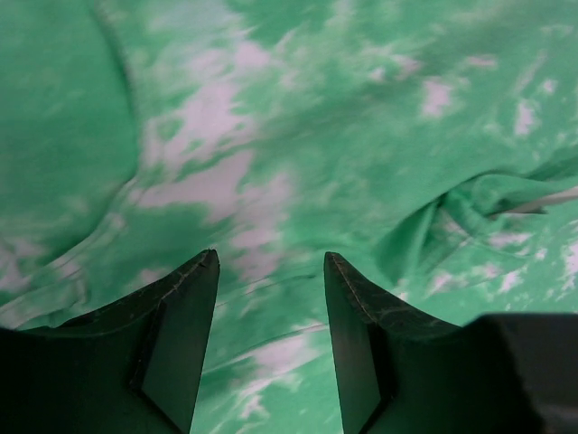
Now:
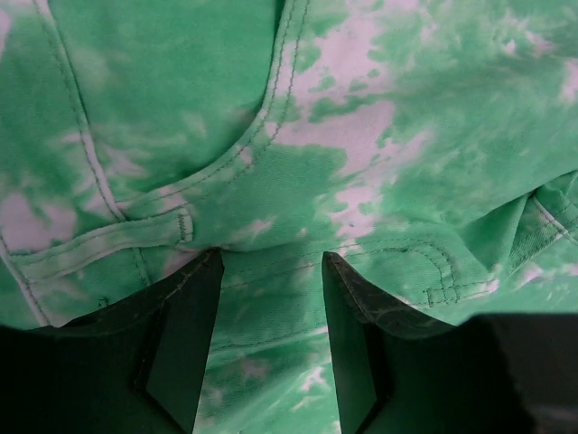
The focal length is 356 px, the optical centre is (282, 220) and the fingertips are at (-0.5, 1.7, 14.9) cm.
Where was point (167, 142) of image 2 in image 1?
[54, 223]
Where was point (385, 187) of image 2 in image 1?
[280, 225]
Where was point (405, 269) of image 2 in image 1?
[313, 294]
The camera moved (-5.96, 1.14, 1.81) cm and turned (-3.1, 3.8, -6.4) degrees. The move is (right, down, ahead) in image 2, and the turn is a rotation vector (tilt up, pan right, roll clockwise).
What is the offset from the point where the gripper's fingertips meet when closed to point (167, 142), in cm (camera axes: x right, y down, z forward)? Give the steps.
Match in image 1: (54, 223)
Lens distortion: small
Corrected for the turn = (54, 223) rotated by (3.1, -3.8, 6.4) degrees = (21, 175)
Shift in x = 21 − 167 = -146 px
Pixels from centre = 21 − 282 = -261 px
Depth = (focal length × move right − pixels from centre × move ahead) / shift = (356 × (-5.96) − (-261) × 1.81) / (-146) = (-2121.76 − (-472.41)) / (-146) = -1649.35 / (-146) = 11.3 cm
Right of the camera = (x − centre x) × depth / focal length = (167 − 282) × 11.3 / 356 = -3.7 cm
Down from the camera = (y − centre y) × depth / focal length = (142 − 220) × 11.3 / 356 = -2.5 cm
Offset = (right, down, depth) − fingertips = (-3.7, -2.5, 11.3) − (-0.5, 1.7, 14.9) = (-3.2, -4.2, -3.6) cm
Between the fingers? no
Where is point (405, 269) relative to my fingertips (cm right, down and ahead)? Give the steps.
Match in image 1: (313, 294)
Lens distortion: small
Corrected for the turn = (313, 294) rotated by (3.1, -3.8, 6.4) degrees = (282, 276)
Shift in x = 282 − 405 = -123 px
Pixels from centre = 282 − 282 = 0 px
Depth = (focal length × move right − pixels from centre × move ahead) / shift = (356 × (-5.96) − 0 × 1.81) / (-123) = (-2121.76 − 0) / (-123) = -2121.76 / (-123) = 17.3 cm
Right of the camera = (x − centre x) × depth / focal length = (405 − 282) × 17.3 / 356 = 6.0 cm
Down from the camera = (y − centre y) × depth / focal length = (269 − 220) × 17.3 / 356 = 2.4 cm
Offset = (right, down, depth) − fingertips = (6.0, 2.4, 17.3) − (-0.5, 1.7, 14.9) = (6.5, 0.7, 2.4) cm
Between the fingers? no
